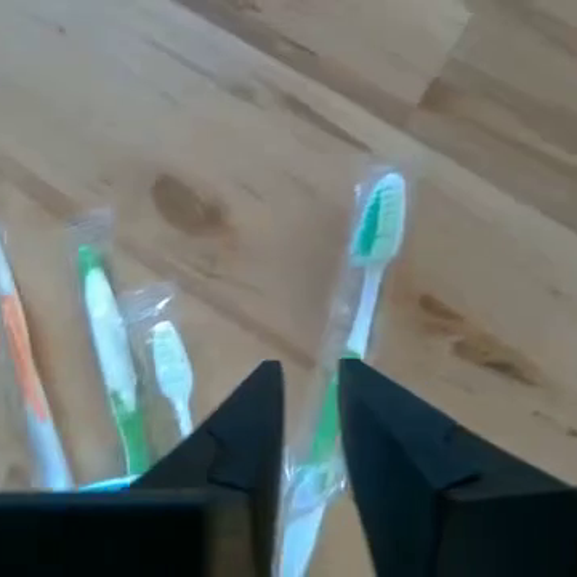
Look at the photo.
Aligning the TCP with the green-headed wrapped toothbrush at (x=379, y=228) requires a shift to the right.
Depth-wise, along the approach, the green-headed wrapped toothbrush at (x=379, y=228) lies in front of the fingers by 8.3 cm.
